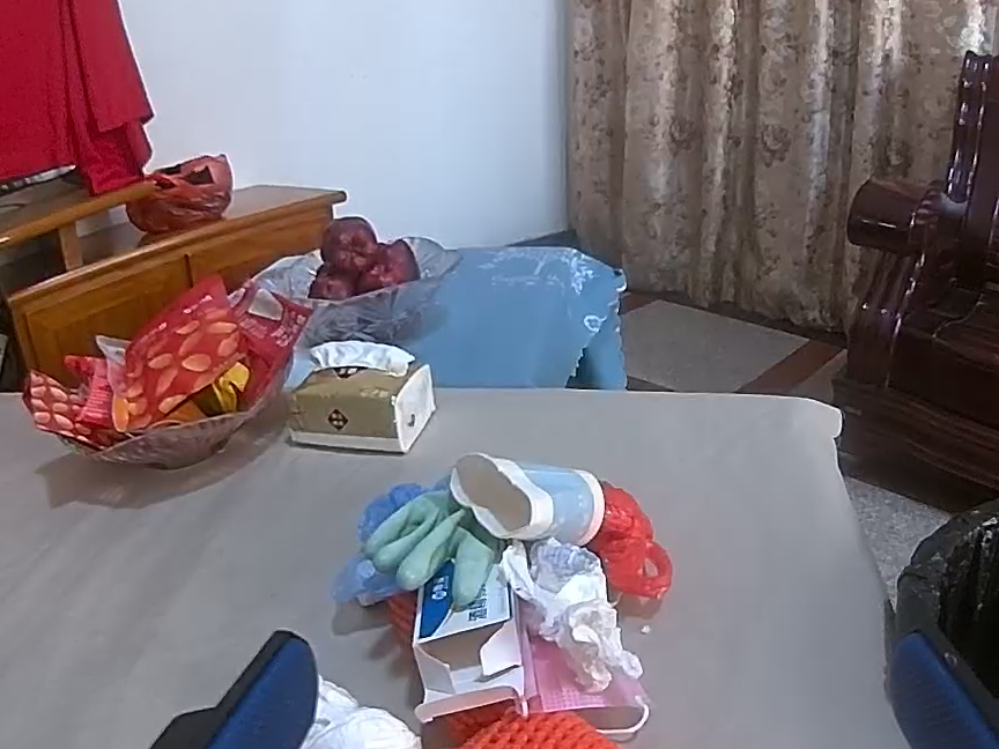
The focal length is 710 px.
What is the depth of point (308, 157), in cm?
182.9
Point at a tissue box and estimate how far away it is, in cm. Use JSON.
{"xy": [350, 406], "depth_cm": 59.0}
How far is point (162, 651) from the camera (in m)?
0.38
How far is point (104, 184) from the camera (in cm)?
109.9
